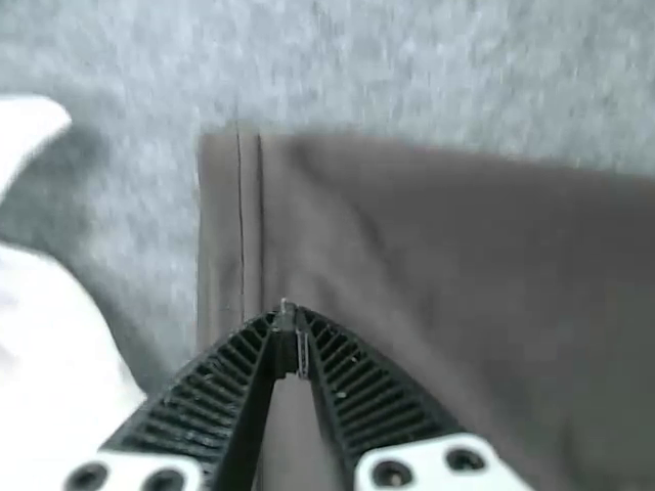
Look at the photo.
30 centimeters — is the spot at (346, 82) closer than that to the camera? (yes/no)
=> yes
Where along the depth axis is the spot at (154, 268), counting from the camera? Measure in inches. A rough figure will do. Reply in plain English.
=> In camera coordinates, the spot at (154, 268) has a depth of 7 inches.
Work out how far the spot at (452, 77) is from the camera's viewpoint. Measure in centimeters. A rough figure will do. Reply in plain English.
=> The estimated depth of the spot at (452, 77) from the camera is 15 centimeters.
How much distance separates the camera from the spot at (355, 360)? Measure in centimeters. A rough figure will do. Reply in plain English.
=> In camera coordinates, the spot at (355, 360) has a depth of 10 centimeters.
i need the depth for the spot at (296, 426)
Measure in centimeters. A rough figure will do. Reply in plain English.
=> From the lens, the spot at (296, 426) is about 17 centimeters away.
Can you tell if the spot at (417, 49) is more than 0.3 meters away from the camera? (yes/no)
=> no
